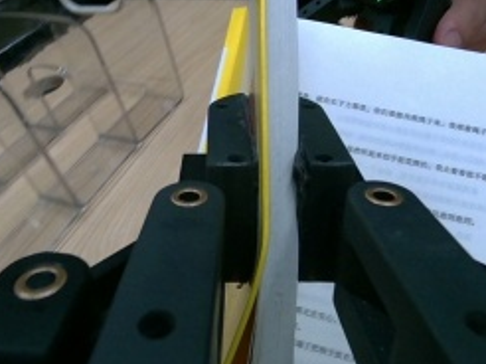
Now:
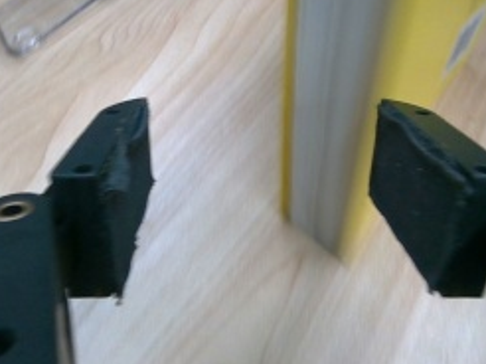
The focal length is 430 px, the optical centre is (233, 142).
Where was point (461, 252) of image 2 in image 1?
on the gripper
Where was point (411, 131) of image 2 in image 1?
on the gripper
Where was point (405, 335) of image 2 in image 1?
out of view
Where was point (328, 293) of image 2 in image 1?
out of view
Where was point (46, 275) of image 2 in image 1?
on the gripper
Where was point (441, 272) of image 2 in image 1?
on the gripper
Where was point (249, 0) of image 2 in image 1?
hidden
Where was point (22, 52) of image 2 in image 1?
hidden
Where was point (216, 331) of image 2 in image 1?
out of view
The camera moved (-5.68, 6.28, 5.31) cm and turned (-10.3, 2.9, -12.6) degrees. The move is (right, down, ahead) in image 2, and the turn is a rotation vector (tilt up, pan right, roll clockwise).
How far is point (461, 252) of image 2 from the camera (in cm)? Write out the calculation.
Match in image 1: it moves with the camera, so can't triangulate
Estimated depth ≈ 7.2 cm
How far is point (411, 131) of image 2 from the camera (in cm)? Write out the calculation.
Match in image 1: it moves with the camera, so can't triangulate
Estimated depth ≈ 8.5 cm
